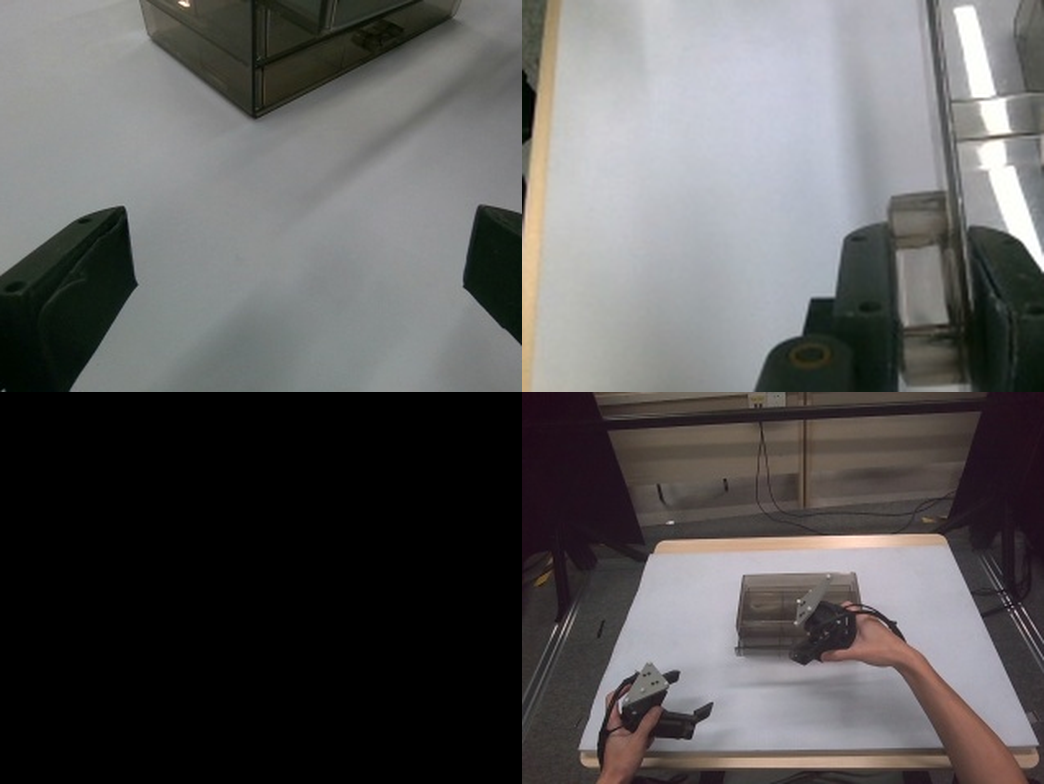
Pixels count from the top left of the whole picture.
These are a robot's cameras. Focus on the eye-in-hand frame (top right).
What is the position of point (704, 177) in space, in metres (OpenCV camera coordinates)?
(-0.028, -0.007, 0.214)

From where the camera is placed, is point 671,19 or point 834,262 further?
point 671,19

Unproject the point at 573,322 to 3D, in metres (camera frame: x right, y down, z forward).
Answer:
(-0.072, 0.045, 0.204)

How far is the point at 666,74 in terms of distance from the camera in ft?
0.77

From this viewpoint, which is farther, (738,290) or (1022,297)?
(738,290)

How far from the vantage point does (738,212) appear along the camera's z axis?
205 millimetres

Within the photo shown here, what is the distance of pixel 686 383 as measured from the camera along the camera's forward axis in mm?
186

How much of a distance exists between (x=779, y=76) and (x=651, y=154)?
5.8 centimetres

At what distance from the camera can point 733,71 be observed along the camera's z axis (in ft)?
0.75

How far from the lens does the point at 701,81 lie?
23.0cm

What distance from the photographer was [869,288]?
3.33 inches

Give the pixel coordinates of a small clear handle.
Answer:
(922,222)

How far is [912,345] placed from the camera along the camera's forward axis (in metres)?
0.09

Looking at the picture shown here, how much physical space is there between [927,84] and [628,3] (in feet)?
0.44

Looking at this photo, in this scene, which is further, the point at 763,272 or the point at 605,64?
the point at 605,64

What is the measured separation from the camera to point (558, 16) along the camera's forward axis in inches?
10.30

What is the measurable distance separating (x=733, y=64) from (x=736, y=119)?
2.5cm

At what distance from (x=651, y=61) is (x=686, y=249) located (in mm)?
84
